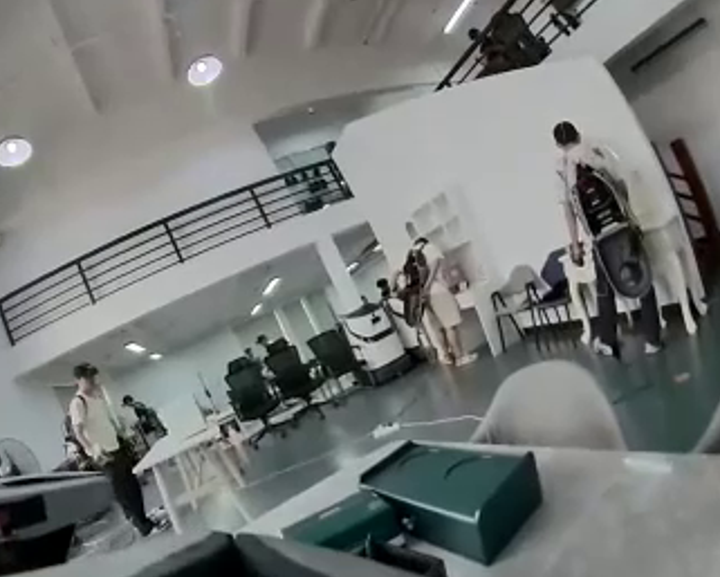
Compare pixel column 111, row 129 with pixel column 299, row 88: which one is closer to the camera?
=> pixel column 111, row 129
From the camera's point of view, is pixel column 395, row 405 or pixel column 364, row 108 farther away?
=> pixel column 364, row 108
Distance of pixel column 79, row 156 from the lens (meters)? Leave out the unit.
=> 4.40
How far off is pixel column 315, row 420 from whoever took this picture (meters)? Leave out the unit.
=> 4.26
